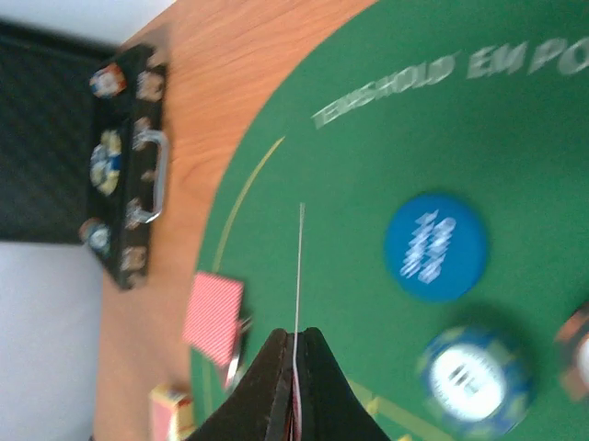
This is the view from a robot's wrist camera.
**Question:** Give me the range from the camera to the spot at pixel (479,309). Answer in centimeters. Round it.
**Answer:** 15 cm

**Question:** Compute the norm of the vector from the spot at pixel (316,181) to the spot at pixel (479,309). Answer in centimeters. Round it.
**Answer:** 12 cm

**Question:** So how far away from us is the spot at pixel (424,201) in this picture? Answer in centimeters. Round it.
**Answer:** 17 cm

**Question:** How do the spot at pixel (284,362) and the spot at pixel (187,158) compare, which is closer to the camera?
**Answer:** the spot at pixel (284,362)

**Question:** Camera-to-spot at pixel (510,163) range? Answer in centimeters. Round it.
**Answer:** 14 cm

